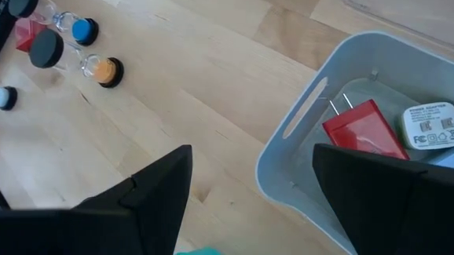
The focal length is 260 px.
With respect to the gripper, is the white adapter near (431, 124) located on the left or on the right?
right
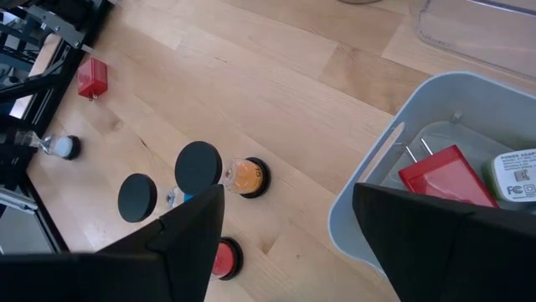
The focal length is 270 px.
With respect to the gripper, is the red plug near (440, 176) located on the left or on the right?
right
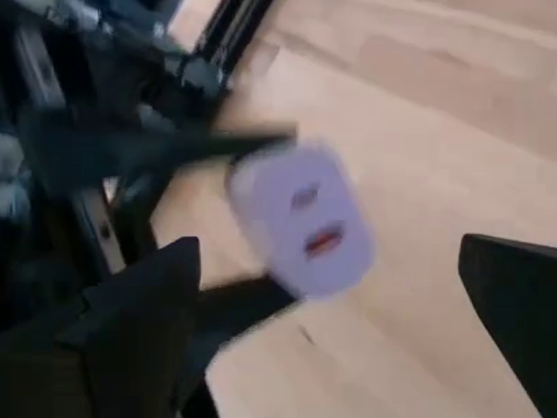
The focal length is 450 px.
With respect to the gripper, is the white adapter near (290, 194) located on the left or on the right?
left
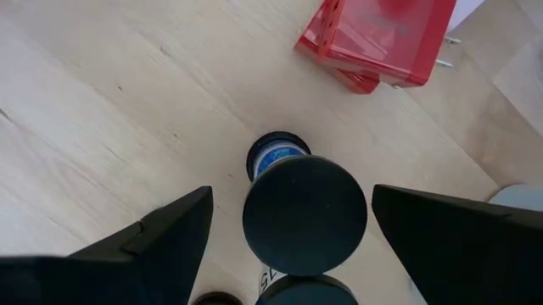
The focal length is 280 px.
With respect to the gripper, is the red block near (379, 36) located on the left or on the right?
right
